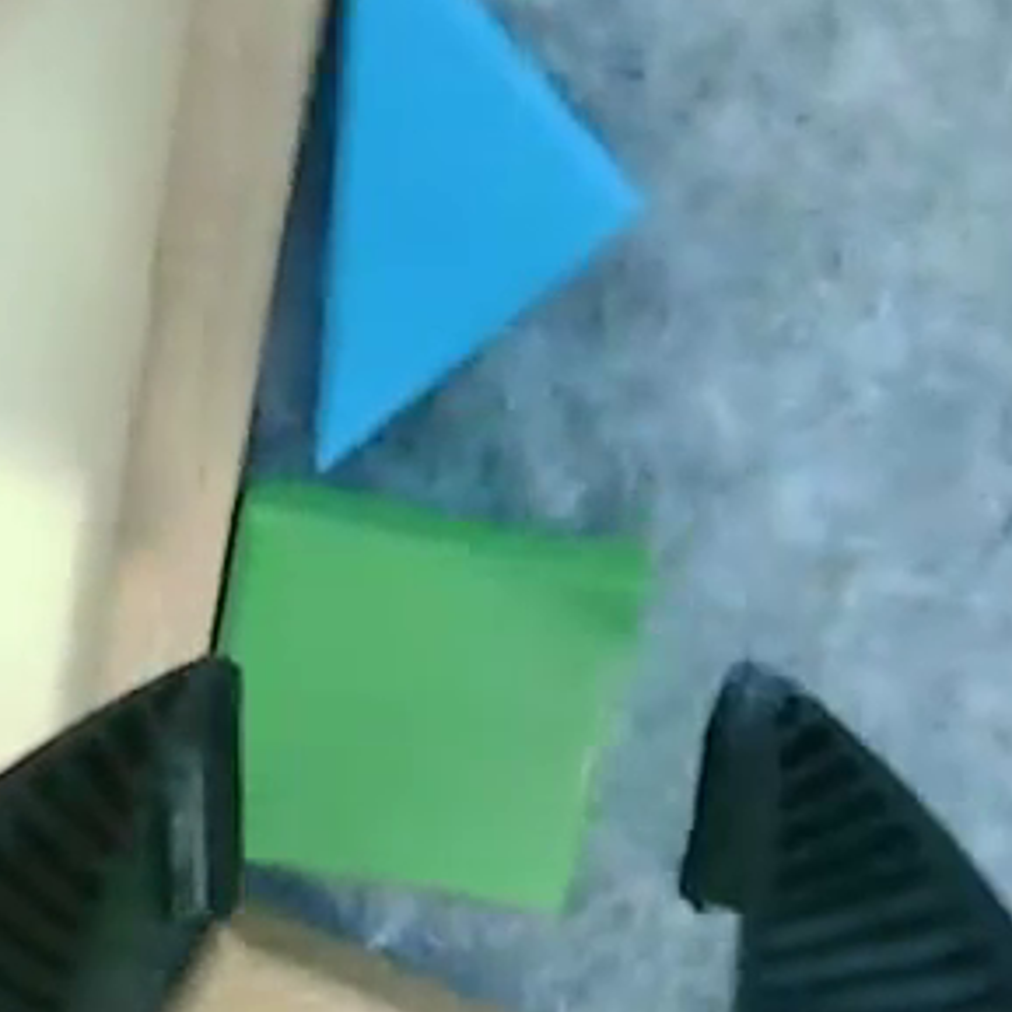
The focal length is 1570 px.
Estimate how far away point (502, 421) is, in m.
0.14
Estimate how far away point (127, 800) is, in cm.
10.8
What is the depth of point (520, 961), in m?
0.16
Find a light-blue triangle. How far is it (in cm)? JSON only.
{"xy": [477, 190], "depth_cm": 12.7}
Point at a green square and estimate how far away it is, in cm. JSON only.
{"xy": [435, 663], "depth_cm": 14.4}
